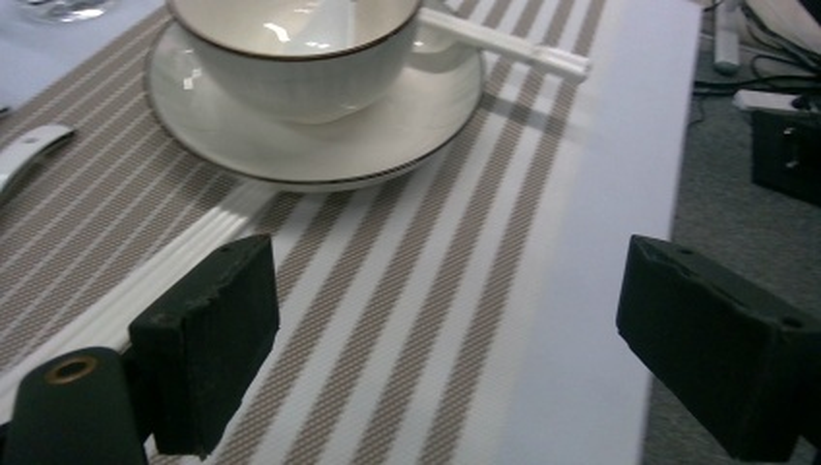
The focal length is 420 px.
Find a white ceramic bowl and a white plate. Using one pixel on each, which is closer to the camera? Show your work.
White ceramic bowl: pixel (306, 57), depth: about 16.4 cm
White plate: pixel (351, 152), depth: about 22.5 cm
Compare the depths: 16.4 < 22.5
Closer to the camera: white ceramic bowl
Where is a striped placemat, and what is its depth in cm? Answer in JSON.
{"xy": [411, 256], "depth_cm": 20.4}
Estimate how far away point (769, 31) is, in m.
1.485
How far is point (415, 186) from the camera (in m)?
0.226
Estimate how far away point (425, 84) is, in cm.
25.6
